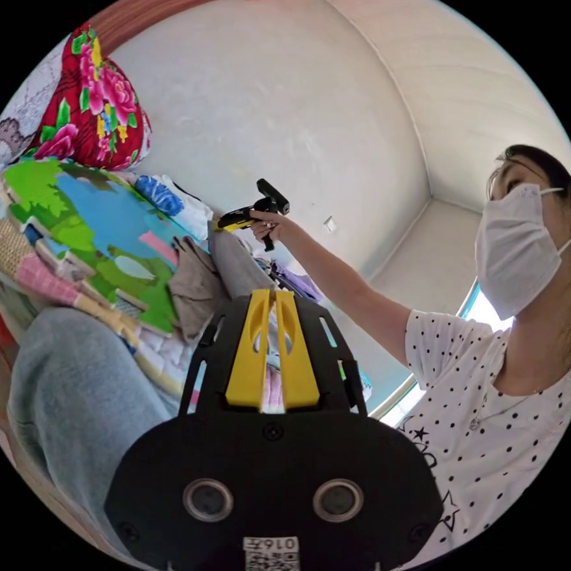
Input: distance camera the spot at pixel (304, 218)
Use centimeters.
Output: Approx. 131.4 cm
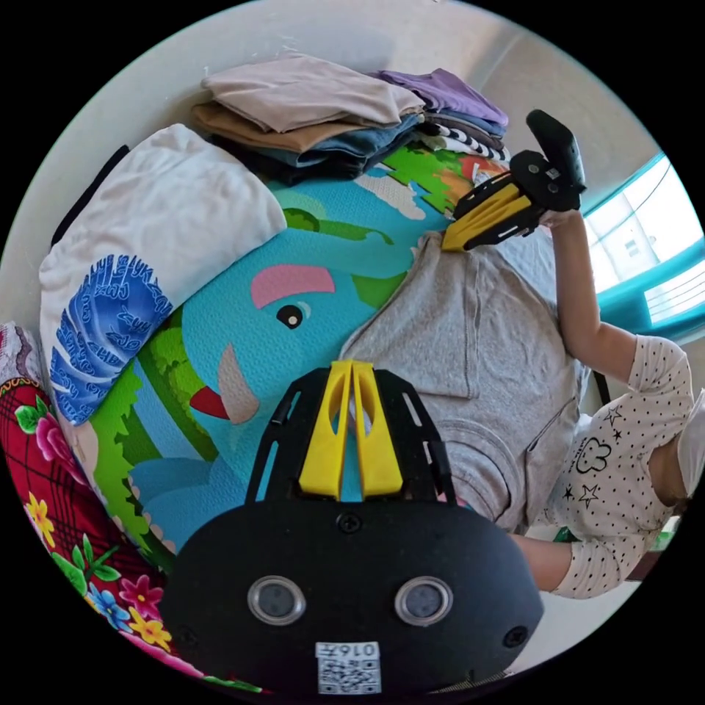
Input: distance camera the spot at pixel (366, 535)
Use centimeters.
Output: Approx. 4.2 cm
